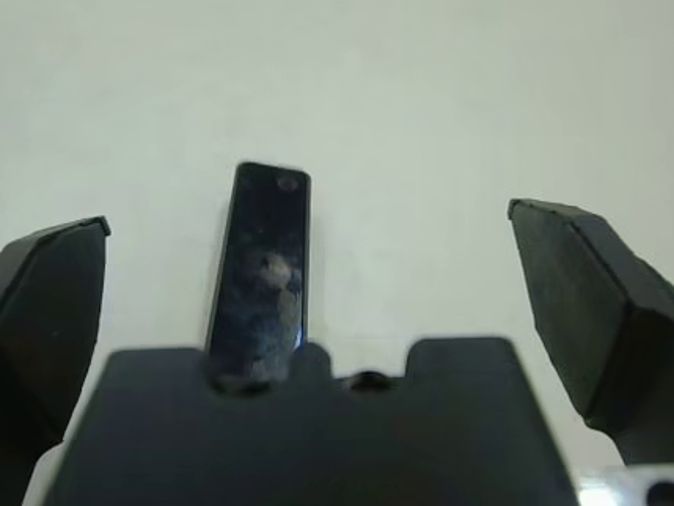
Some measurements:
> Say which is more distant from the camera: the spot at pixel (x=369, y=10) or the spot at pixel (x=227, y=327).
the spot at pixel (x=369, y=10)
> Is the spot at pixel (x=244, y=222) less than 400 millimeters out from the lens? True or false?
true
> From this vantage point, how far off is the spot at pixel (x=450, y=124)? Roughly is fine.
around 248 millimeters
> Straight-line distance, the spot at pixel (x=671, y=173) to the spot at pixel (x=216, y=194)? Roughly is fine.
around 257 millimeters
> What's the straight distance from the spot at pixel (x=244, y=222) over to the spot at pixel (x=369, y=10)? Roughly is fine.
around 216 millimeters
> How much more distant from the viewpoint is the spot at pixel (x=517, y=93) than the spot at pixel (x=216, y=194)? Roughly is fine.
around 102 millimeters
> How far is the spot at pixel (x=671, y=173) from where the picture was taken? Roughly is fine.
around 272 millimeters
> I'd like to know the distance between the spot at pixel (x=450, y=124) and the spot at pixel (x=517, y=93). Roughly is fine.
around 67 millimeters
